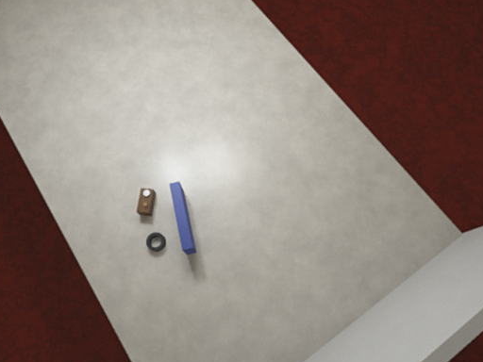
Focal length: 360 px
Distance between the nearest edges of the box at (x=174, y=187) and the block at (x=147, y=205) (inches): 2.1 in
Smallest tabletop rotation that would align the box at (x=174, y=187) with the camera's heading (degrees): 14 degrees
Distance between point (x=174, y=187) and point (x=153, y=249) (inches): 7.0 in
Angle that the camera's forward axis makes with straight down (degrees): 20 degrees
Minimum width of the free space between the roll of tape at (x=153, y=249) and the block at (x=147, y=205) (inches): 2.0 in
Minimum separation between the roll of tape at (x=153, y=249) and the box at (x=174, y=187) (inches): 1.9 in
